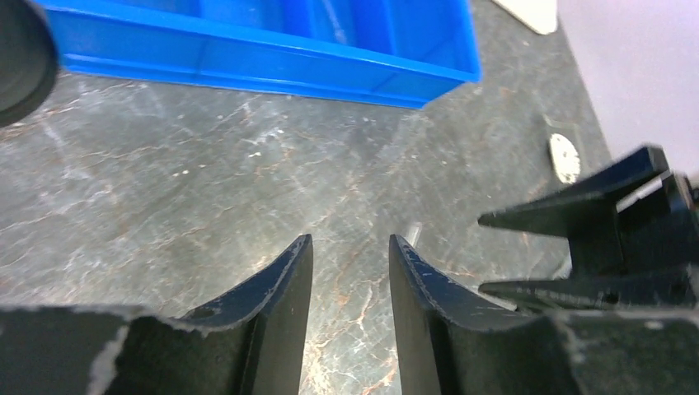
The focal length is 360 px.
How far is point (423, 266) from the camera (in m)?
0.11
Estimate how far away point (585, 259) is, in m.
0.27
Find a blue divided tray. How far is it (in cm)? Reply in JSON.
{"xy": [156, 44], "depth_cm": 23.0}
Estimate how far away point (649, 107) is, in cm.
62.2
